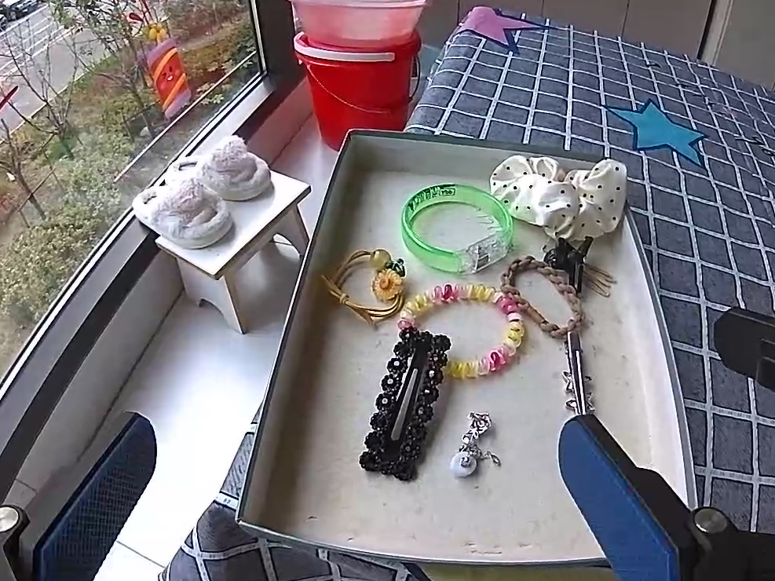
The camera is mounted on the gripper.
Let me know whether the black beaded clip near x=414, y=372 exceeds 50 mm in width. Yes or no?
No
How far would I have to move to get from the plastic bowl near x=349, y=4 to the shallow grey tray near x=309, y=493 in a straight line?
1040 mm
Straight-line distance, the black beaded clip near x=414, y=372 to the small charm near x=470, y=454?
52 mm
